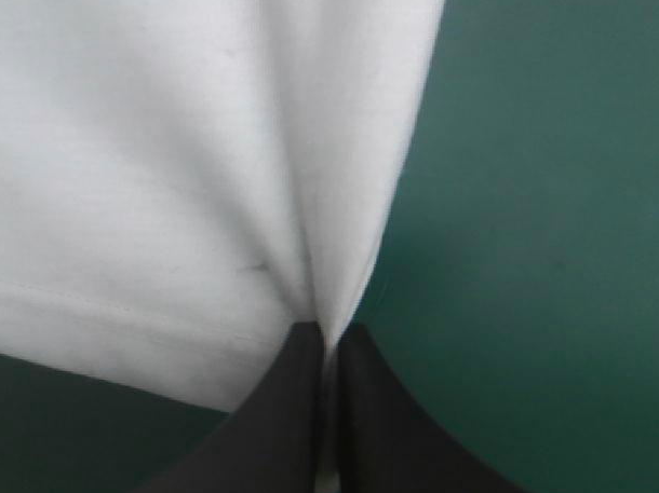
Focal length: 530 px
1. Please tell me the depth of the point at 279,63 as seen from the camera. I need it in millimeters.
149 mm
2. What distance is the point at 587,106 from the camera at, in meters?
0.164 m
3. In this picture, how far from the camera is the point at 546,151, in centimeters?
16.6 cm
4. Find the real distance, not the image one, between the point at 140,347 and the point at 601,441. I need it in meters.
0.154 m
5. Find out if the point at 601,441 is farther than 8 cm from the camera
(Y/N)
Y
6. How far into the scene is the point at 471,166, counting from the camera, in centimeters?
16.5 cm
